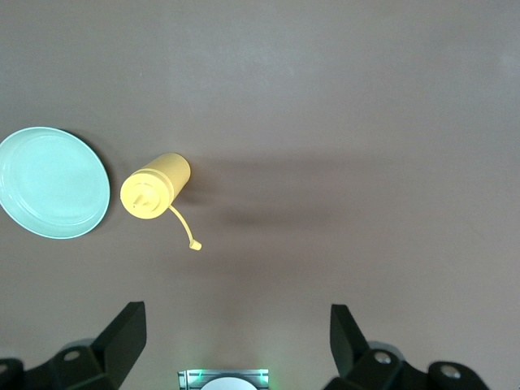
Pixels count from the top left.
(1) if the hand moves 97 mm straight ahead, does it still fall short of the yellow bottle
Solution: yes
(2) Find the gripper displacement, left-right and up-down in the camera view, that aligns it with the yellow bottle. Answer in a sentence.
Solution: Move the gripper 127 mm left and 38 mm up.
